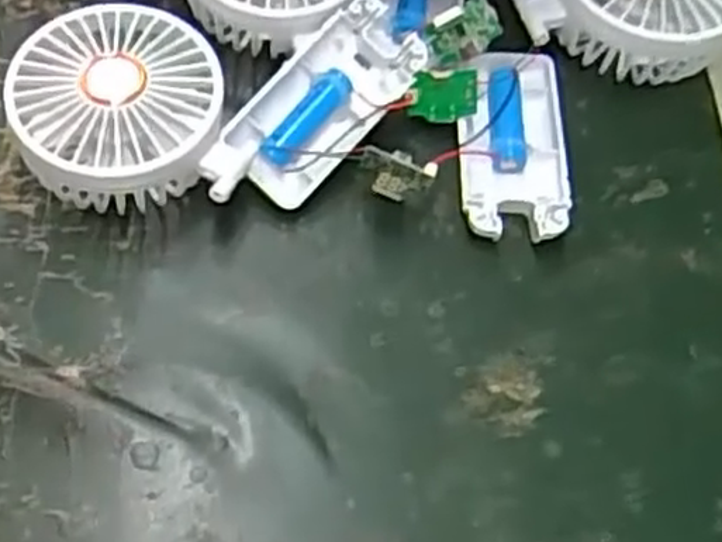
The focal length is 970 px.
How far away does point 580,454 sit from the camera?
0.382 metres

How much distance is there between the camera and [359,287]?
0.404 metres

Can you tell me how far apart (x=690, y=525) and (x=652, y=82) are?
8.09 inches

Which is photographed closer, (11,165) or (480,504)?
(480,504)

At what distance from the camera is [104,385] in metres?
0.368

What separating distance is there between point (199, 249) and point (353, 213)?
2.70 inches

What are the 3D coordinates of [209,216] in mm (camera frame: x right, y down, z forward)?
(-64, -23, 407)

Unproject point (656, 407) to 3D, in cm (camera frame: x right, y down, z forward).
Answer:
(11.5, 5.4, 39.9)

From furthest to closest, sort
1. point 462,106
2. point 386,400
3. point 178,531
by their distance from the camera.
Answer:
1. point 462,106
2. point 386,400
3. point 178,531

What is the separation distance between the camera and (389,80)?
16.99 inches

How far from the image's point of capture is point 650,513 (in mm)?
374

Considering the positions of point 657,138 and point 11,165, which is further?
point 657,138

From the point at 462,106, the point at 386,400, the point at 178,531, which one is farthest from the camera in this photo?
the point at 462,106

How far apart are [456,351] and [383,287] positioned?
0.039 m

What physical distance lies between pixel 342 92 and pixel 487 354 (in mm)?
126

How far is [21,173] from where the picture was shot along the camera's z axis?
41.0 centimetres

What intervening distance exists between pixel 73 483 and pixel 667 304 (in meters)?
0.253

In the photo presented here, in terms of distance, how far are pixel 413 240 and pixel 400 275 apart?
0.018 m

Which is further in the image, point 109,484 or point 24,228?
point 24,228

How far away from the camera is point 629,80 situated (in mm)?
469

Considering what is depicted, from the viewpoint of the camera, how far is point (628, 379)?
0.403 m

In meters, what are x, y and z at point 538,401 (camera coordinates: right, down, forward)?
(0.068, 0.051, 0.391)

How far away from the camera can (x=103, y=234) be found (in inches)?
15.71
